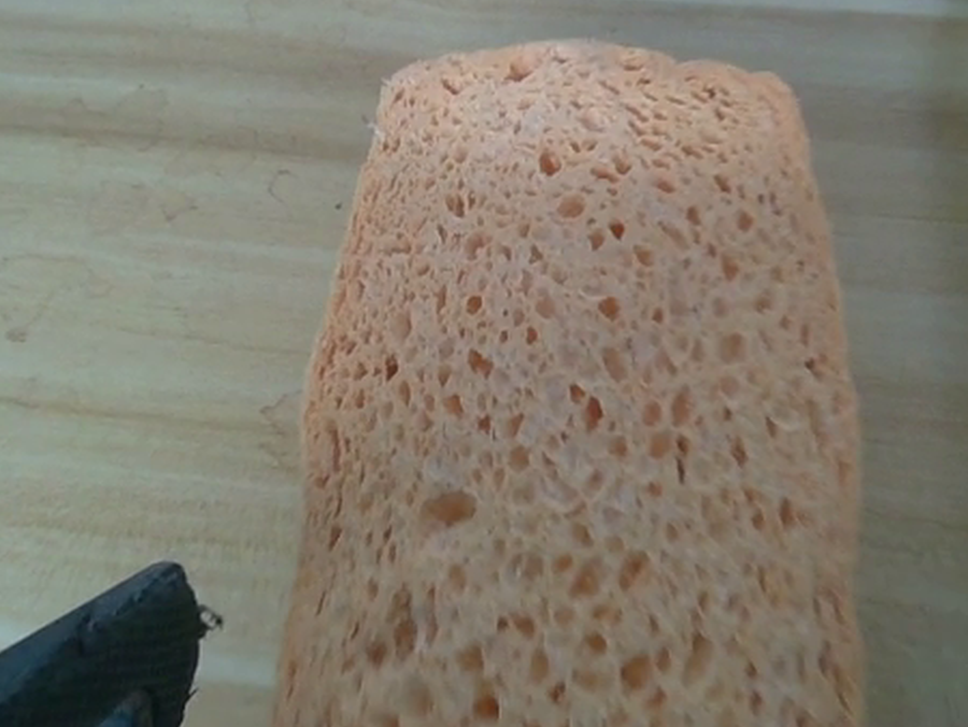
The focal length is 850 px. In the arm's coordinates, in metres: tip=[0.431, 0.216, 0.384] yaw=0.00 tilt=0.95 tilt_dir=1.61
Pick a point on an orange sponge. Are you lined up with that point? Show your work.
Orange sponge: pixel (586, 426)
Going straight down, the gripper lands at: (589, 605)
Error right in the picture ≈ 0.000 m
Error up in the picture ≈ 0.018 m
Picture right, in the arm's axes = (cos(yaw), sin(yaw)) = (cos(0.00), sin(0.00)) = (1.000, 0.000)
Picture up, in the arm's axes = (-sin(yaw), cos(yaw)) = (0.000, 1.000)
Move = error right × picture right + error up × picture up = 0.000 × (1.000, 0.000) + 0.018 × (0.000, 1.000) = (0.000, 0.018) m
Target = tip + move = (0.431, 0.216) + (0.000, 0.018) = (0.431, 0.234) m
Distance to move = √(0.000² + 0.018²) = 0.018 m
Lined up (within 0.02 m)? 0.018 < 0.02, so yes
